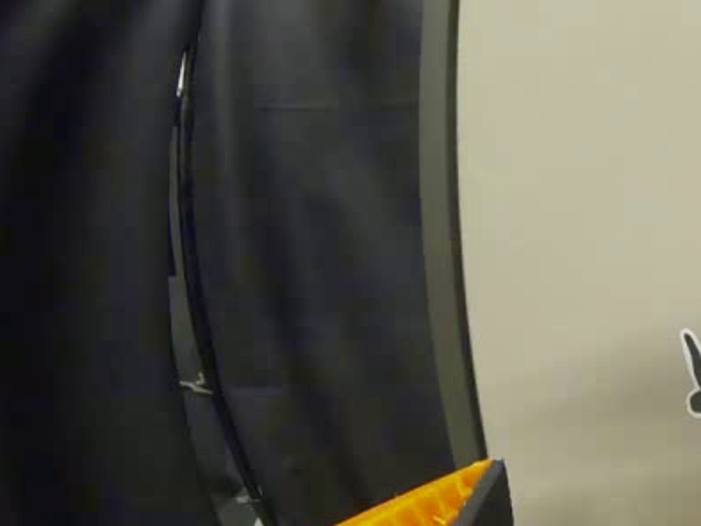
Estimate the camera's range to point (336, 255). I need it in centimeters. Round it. 69cm
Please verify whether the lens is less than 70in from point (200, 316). yes
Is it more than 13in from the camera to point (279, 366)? yes
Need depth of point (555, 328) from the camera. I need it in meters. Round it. 0.23m
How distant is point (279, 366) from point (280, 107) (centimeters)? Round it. 35cm
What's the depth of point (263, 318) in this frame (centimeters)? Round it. 73cm
